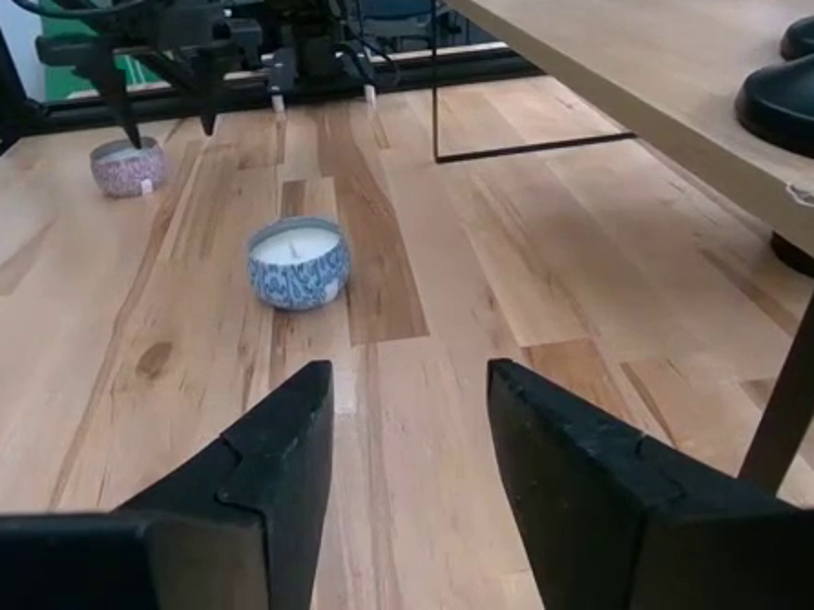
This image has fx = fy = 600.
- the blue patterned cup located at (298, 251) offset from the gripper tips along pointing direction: 0.248 m.
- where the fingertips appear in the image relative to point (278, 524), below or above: Above.
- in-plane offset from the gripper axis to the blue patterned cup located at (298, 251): 0.051 m to the left, then 0.054 m down.
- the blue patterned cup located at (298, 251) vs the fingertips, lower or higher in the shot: Higher.
